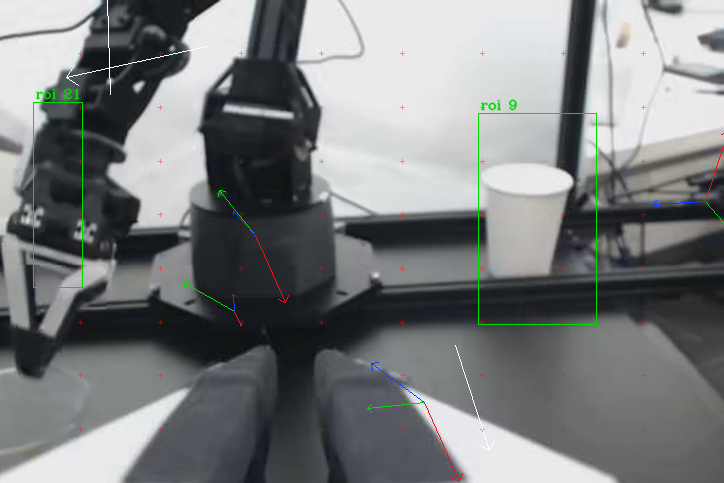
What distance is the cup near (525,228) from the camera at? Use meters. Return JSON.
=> {"estimate_m": 0.735}
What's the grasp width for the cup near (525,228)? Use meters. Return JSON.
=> {"estimate_m": 0.062}
